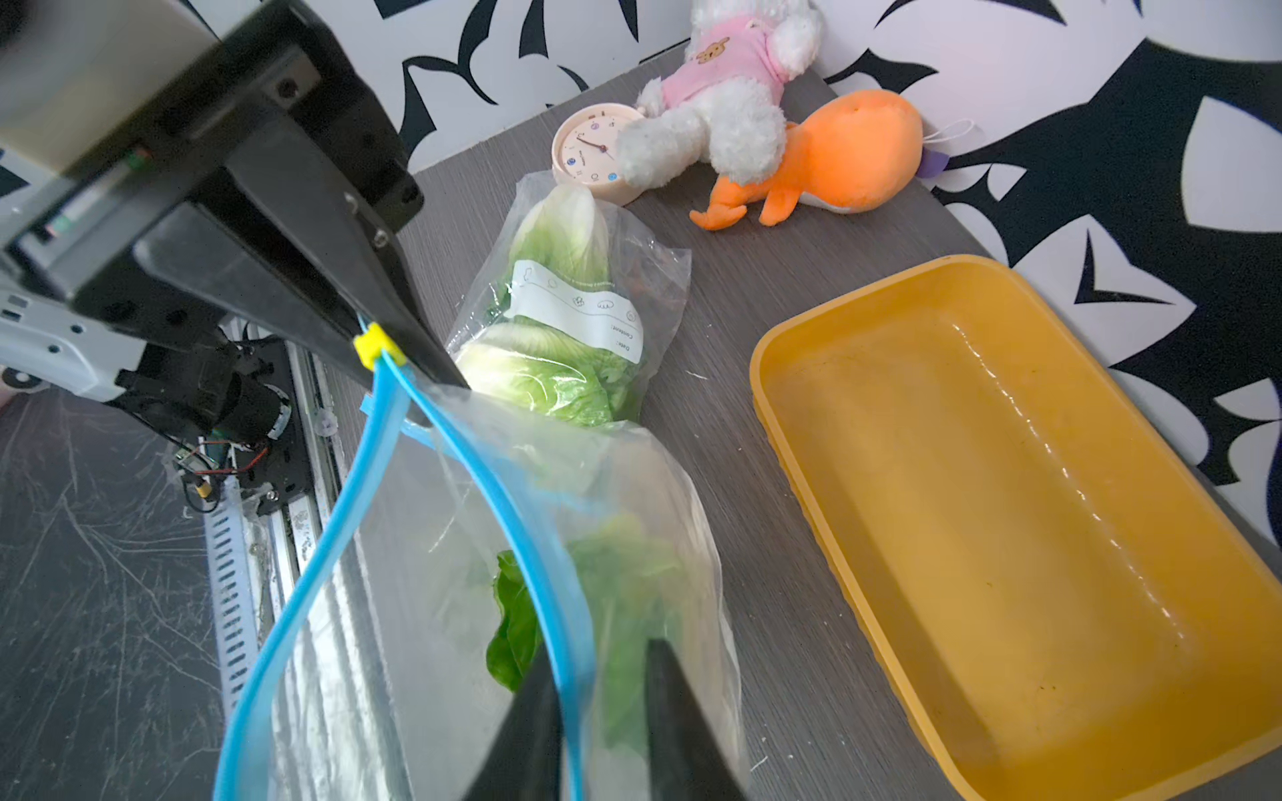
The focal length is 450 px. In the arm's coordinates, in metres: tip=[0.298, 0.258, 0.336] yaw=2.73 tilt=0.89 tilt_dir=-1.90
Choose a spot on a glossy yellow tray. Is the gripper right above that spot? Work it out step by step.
Glossy yellow tray: pixel (1065, 602)
Where the gripper would land: (619, 660)
Gap right in the image ≈ 0.315 m
Gap up in the image ≈ 0.021 m
Image right, in the arm's axes = (cos(yaw), sin(yaw)) = (cos(2.73), sin(2.73)) = (-0.916, 0.400)
Image up, in the arm's axes = (-sin(yaw), cos(yaw)) = (-0.400, -0.916)
Move = gap right × image right + gap up × image up = 0.315 × (-0.916, 0.400) + 0.021 × (-0.400, -0.916) = (-0.297, 0.107) m
Goal = tip + move = (0.298, 0.258) + (-0.297, 0.107) = (0.001, 0.365) m
Length of the move = √((-0.297)² + 0.107²) = 0.316 m
Lined up (within 0.02 m)? 0.316 ≥ 0.02, so no
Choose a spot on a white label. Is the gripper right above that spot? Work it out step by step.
White label: pixel (598, 318)
Where the gripper would land: (619, 660)
Gap right in the image ≈ -0.042 m
Gap up in the image ≈ 0.226 m
Image right, in the arm's axes = (cos(yaw), sin(yaw)) = (cos(2.73), sin(2.73)) = (-0.916, 0.400)
Image up, in the arm's axes = (-sin(yaw), cos(yaw)) = (-0.400, -0.916)
Move = gap right × image right + gap up × image up = -0.042 × (-0.916, 0.400) + 0.226 × (-0.400, -0.916) = (-0.052, -0.224) m
Goal = tip + move = (0.298, 0.258) + (-0.052, -0.224) = (0.246, 0.034) m
Length of the move = √((-0.052)² + (-0.224)²) = 0.230 m
Lined up (within 0.02 m)? 0.230 ≥ 0.02, so no
